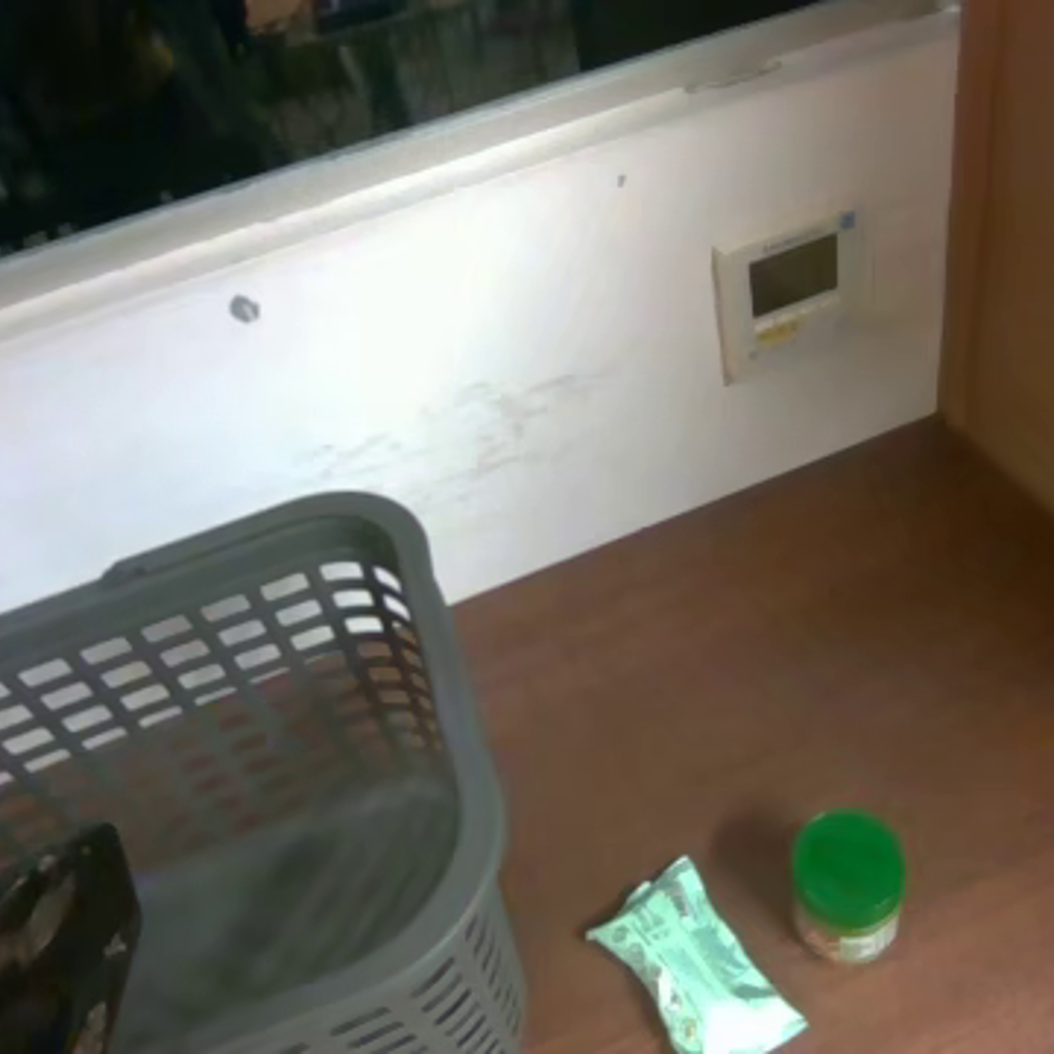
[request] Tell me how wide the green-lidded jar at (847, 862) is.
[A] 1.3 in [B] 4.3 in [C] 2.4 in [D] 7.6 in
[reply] C
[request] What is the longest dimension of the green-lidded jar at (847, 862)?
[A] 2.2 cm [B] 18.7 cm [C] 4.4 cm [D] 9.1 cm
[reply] D
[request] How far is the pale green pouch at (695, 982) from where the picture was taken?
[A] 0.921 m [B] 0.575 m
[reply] B
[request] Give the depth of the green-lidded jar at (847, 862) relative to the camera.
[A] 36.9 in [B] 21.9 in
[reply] B
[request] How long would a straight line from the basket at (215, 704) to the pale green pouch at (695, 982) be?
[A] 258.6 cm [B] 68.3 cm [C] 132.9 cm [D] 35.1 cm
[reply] D
